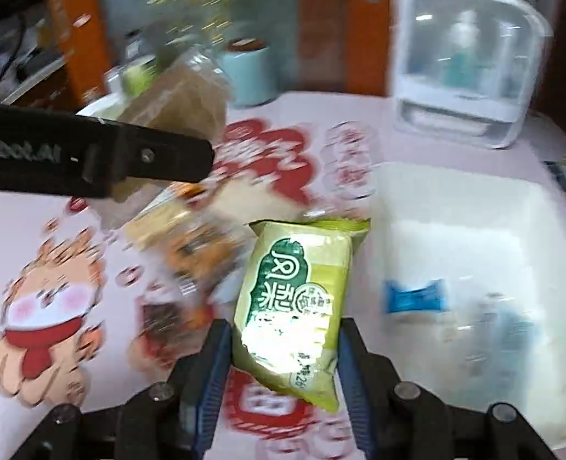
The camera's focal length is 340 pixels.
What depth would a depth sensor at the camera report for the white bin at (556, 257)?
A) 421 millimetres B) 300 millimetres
B

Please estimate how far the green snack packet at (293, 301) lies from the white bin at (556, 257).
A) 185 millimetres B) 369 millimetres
B

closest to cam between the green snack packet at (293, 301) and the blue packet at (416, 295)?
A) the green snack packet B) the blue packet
A

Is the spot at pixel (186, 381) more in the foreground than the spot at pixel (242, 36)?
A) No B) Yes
B

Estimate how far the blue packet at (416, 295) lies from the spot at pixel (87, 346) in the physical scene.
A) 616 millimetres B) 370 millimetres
B

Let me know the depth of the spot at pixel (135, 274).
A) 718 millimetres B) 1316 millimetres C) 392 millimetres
C

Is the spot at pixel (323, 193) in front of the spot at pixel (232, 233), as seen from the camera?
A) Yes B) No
B

